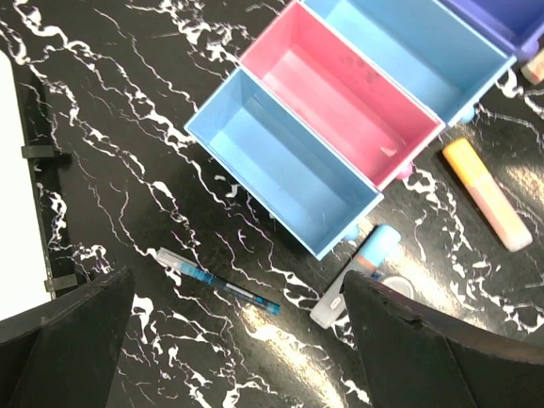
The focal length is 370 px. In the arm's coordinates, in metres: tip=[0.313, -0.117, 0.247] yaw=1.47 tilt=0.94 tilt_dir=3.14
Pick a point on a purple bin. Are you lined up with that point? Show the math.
Purple bin: at (511, 24)
Going straight down, the gripper lands at: (272, 263)
Error right in the image ~ 0.230 m
Error up in the image ~ 0.232 m
Image right, in the arm's axes = (cos(yaw), sin(yaw)) = (cos(1.47), sin(1.47)) = (0.101, 0.995)
Image up, in the arm's axes = (-sin(yaw), cos(yaw)) = (-0.995, 0.101)
Move = error right * image right + error up * image up = 0.230 * (0.101, 0.995) + 0.232 * (-0.995, 0.101) = (-0.208, 0.252) m
Target = tip + move = (0.313, -0.117) + (-0.208, 0.252) = (0.105, 0.135) m
Distance to move = sqrt((-0.208)**2 + 0.252**2) = 0.327 m
Lined up (within 0.02 m)? 0.327 >= 0.02, so no
